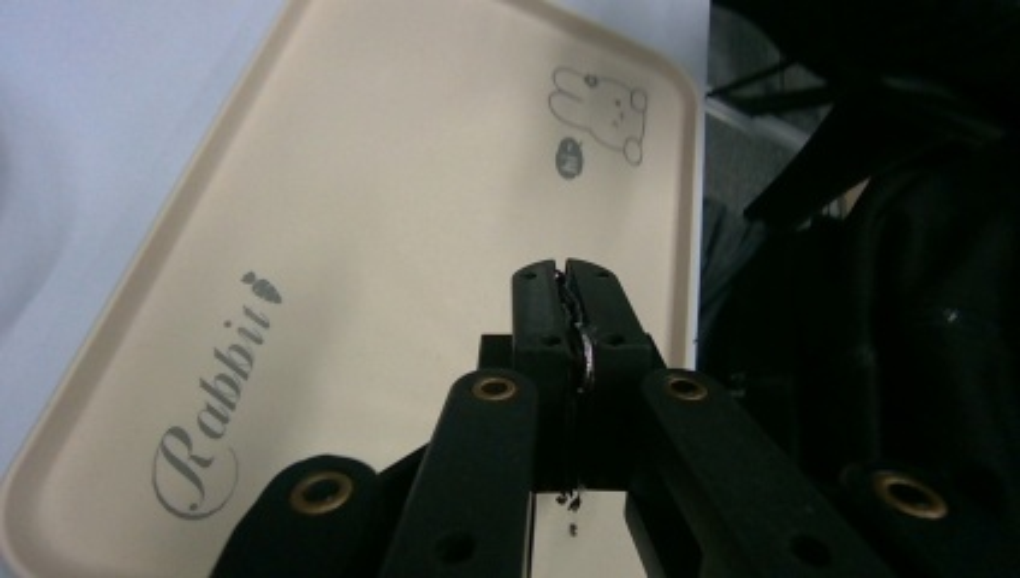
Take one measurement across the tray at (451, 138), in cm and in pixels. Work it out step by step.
True size ≈ 38.9 cm
Edges: (73, 365), (695, 95)
Size in pixels = √((695 − 73)² + (365 − 95)²) = 678 px
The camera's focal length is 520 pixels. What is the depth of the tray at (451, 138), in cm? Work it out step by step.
Distance = focal length × true size ÷ size in pixels = 520 × 38.9 ÷ 678 = 29.8 cm
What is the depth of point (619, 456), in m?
0.08
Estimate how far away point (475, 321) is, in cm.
26.5
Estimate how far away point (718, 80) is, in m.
1.46
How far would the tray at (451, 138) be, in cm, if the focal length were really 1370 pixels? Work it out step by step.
Distance = focal length × true size ÷ size in pixels = 1370 × 38.9 ÷ 678 = 78.6 cm
